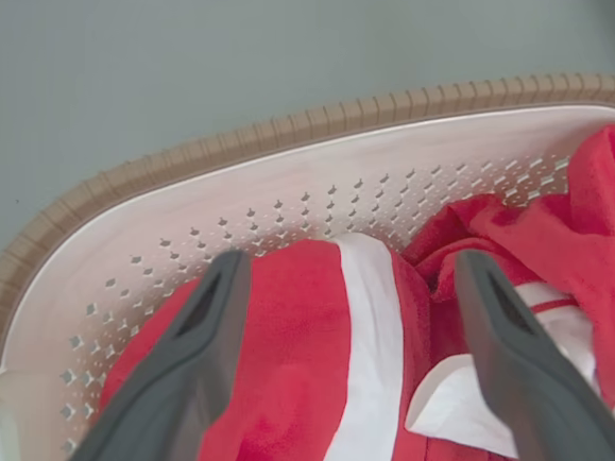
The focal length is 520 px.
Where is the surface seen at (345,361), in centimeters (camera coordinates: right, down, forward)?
(1.6, 5.5, 21.3)

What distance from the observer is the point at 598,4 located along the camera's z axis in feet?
1.305

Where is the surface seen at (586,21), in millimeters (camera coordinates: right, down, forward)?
(227, -171, 393)

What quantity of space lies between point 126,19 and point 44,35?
60 millimetres

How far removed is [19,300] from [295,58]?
0.883 feet

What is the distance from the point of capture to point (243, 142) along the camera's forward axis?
0.179 metres

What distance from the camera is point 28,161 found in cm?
36.1

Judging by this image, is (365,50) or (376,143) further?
(365,50)

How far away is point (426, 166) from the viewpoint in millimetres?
222

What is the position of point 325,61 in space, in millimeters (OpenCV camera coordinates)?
(14, -126, 383)

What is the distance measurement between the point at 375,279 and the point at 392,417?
0.201 ft

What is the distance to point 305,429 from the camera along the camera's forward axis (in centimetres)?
20.1

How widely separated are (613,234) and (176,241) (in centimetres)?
17.0

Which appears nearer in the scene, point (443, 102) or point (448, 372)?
point (443, 102)

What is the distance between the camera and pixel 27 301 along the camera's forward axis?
17.9 cm

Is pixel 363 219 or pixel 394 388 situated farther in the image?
pixel 363 219

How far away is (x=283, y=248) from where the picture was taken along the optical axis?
237 millimetres

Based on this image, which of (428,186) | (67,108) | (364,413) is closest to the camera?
(364,413)

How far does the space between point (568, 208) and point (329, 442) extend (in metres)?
0.133

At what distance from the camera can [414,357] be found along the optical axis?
9.51 inches

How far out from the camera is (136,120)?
0.369 m

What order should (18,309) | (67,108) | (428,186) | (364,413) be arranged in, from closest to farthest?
(18,309) → (364,413) → (428,186) → (67,108)

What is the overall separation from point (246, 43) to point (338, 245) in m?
0.215
